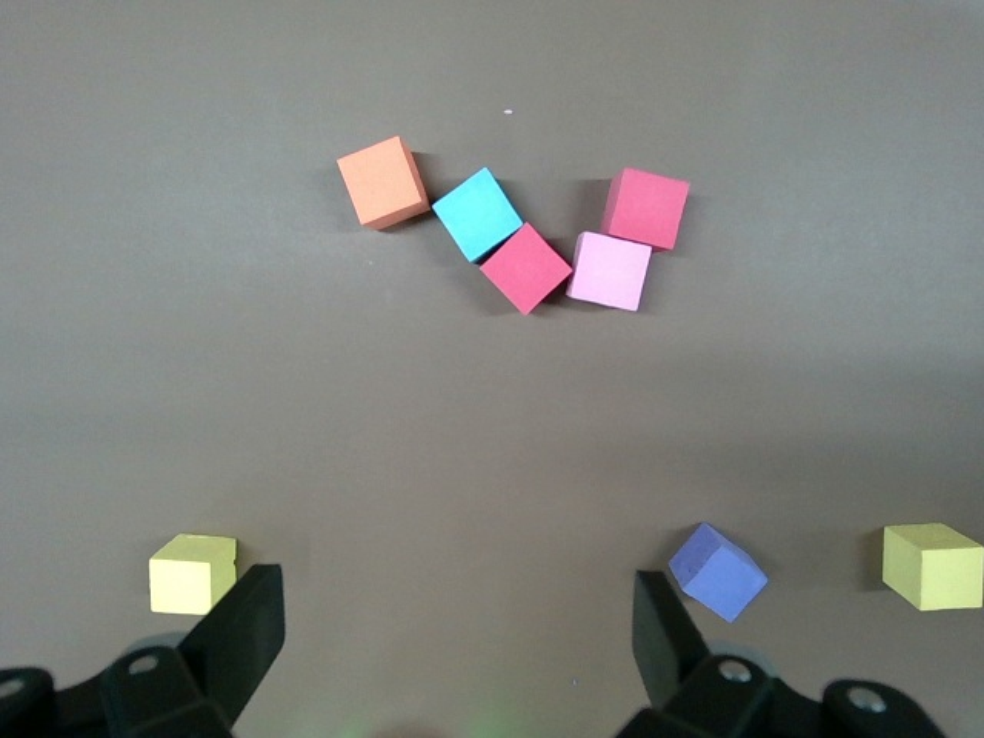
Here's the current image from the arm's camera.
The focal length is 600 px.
Which edge of the image, left or right, should be trimmed inward to remove the pale purple foam cube located at (609, 265) while keeping the yellow-green block located at (930, 565)?
Options: left | right
Answer: left
Which side of the yellow-green block located at (930, 565), right or left as the camera sees it, would you poke so that it slides farther from the soft-edged purple foam cube located at (715, 572)?
Options: left | right
Answer: left
If this photo were printed on thin paper and viewed from the printed side, on which side would the soft-edged purple foam cube located at (715, 572) be: right or left?
Options: left | right
Answer: right
